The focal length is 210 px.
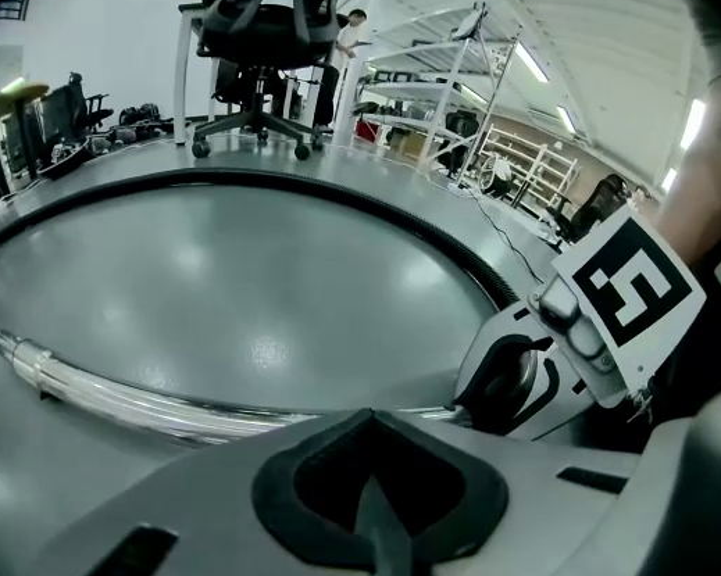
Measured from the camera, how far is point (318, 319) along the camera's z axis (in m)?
0.234

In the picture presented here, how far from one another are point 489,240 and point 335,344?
61.2cm

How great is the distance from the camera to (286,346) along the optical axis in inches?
7.91

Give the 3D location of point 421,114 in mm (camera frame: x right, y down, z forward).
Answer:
(637, -1913, 1920)

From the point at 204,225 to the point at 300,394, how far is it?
33.9cm

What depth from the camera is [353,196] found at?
1.601ft

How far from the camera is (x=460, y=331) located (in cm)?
27.2

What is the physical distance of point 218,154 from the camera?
2.274ft

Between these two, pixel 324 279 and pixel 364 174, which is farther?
pixel 364 174

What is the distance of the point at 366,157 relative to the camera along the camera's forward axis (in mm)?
1162

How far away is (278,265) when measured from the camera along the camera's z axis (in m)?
0.286

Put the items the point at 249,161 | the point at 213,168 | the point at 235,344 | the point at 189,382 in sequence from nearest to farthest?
1. the point at 189,382
2. the point at 235,344
3. the point at 213,168
4. the point at 249,161

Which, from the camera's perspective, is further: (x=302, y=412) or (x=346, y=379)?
(x=346, y=379)

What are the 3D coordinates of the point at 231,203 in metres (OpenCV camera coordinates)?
(-0.272, -0.183, 0.399)

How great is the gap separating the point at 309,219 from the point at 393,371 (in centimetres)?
32.6

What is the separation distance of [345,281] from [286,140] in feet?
4.290

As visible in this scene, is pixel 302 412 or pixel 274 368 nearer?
pixel 302 412

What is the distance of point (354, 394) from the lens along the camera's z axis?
179 millimetres

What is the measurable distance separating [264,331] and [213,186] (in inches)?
18.45

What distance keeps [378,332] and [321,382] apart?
8.9 centimetres

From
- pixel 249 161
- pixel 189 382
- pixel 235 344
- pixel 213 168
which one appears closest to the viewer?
pixel 189 382

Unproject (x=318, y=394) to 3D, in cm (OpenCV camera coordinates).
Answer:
(-3.8, 9.5, 17.2)

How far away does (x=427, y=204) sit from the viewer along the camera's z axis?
686 mm
